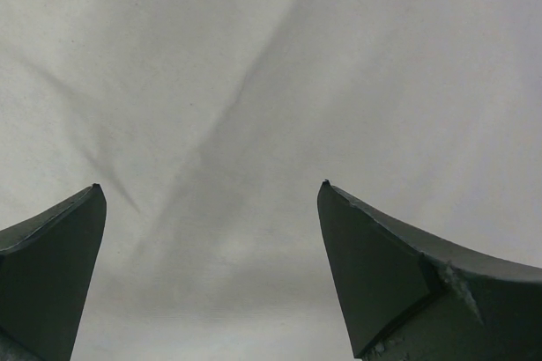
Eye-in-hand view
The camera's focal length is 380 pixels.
[request] Determine the left-right offset of the cloth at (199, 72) from the fingertips.
[reply] left 0.007 m
[request] Measured only along the gripper's pointing direction, how far away from the fingertips is the cloth?
A. 0.045 m B. 0.097 m
[reply] B
